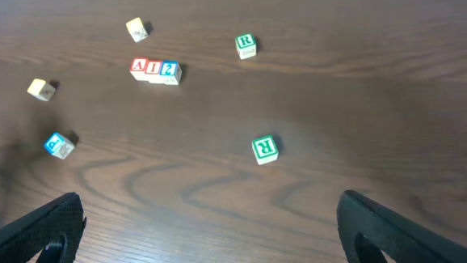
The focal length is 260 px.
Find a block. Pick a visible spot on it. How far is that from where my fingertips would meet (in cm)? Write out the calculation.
Where the fingertips would meet: at (205, 212), depth ≈ 9.5 cm
Block: at (262, 145), depth ≈ 37.8 cm
Forward = object depth − fingertip depth = 37.8 − 9.5 = 28.3 cm
Right of the fingertips ≈ 8.2 cm
Down from the fingertips ≈ 0.7 cm
Total distance = √(forward² + right² + down²) = √(28.3² + 8.2² + 0.7²) = 29.5 cm
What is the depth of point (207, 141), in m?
0.43
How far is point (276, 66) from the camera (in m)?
0.46
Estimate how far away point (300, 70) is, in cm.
45.1
